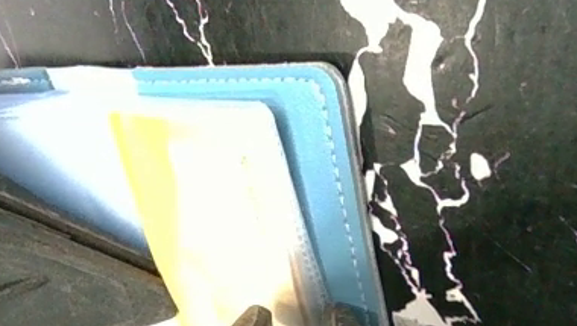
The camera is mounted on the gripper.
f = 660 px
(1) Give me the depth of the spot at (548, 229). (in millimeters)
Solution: 108
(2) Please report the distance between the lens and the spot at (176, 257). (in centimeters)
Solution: 17.0
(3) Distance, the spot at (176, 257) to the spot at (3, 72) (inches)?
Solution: 3.5
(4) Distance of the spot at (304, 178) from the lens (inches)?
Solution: 5.2
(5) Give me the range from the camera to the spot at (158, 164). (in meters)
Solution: 0.161
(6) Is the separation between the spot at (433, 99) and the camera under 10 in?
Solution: yes
